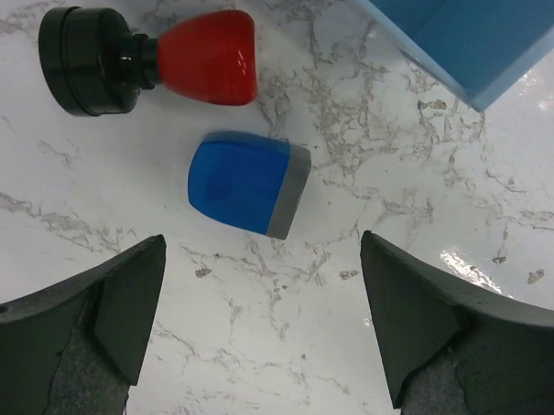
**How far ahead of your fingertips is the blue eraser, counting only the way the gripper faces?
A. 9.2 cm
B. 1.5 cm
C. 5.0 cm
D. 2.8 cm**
D

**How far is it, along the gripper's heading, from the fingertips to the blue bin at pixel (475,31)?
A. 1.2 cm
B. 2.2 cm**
B

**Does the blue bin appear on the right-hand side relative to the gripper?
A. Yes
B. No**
A

